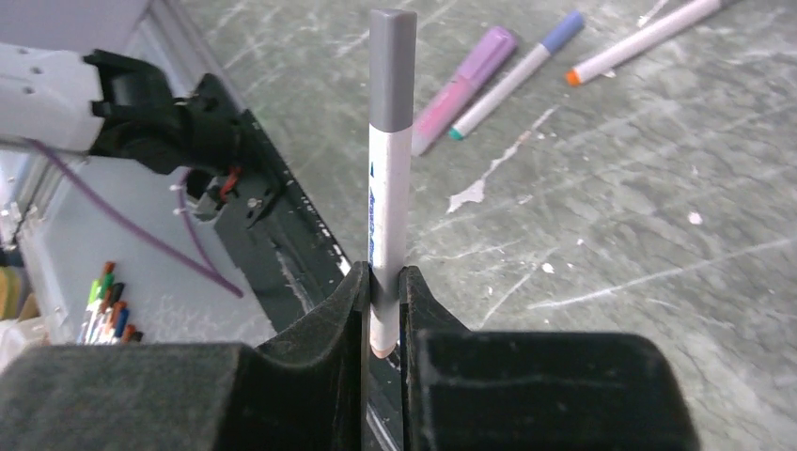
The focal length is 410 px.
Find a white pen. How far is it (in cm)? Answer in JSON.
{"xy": [394, 23], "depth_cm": 10.0}
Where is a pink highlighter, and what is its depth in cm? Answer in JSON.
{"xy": [493, 49], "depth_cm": 30.2}
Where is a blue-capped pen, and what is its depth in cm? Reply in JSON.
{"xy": [571, 25], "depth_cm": 28.5}
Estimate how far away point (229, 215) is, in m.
0.461
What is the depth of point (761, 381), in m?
0.232
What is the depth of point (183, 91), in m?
0.521
